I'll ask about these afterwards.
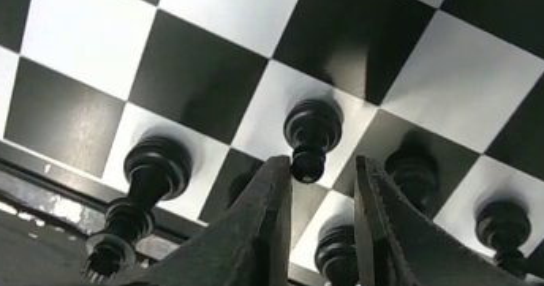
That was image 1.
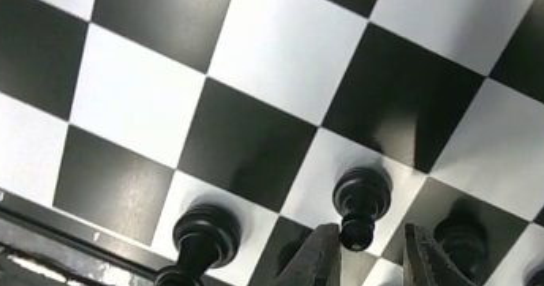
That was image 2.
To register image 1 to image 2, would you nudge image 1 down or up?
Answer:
Down.
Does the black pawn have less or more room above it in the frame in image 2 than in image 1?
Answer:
More.
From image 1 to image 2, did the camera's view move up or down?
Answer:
Up.
